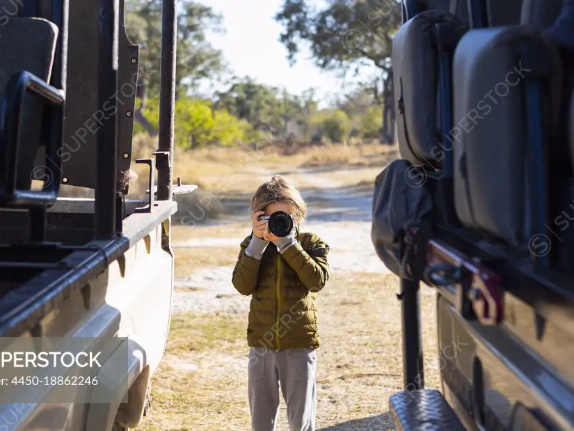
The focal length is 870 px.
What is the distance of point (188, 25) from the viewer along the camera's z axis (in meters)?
38.8

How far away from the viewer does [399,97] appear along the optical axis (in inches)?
110

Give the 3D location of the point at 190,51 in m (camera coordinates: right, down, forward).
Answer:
(-4.33, -7.37, 39.14)

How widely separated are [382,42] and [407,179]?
82.2ft

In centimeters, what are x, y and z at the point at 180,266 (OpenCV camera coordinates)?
(-117, 56, 955)

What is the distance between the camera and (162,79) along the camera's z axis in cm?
390

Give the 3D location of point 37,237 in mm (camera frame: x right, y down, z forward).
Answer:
(-729, 63, 2534)

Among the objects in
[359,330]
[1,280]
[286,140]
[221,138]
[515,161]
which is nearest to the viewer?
[515,161]

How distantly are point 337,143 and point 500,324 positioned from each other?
2201 inches

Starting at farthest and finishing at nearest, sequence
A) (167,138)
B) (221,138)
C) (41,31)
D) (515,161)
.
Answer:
(221,138), (167,138), (41,31), (515,161)

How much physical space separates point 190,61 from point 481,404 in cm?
3809

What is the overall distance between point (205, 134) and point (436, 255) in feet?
102

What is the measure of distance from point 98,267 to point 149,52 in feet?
105

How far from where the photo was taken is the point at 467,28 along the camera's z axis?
2.62 meters

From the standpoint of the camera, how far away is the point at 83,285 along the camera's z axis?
6.69ft

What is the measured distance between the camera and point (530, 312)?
5.59 ft

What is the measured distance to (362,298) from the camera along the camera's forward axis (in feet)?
25.8

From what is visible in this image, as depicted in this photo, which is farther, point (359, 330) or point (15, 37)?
point (359, 330)

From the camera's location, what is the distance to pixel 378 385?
17.0ft

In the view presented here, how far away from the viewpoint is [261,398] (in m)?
3.34

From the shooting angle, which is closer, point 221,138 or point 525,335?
point 525,335

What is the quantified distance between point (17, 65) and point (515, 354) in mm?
1875
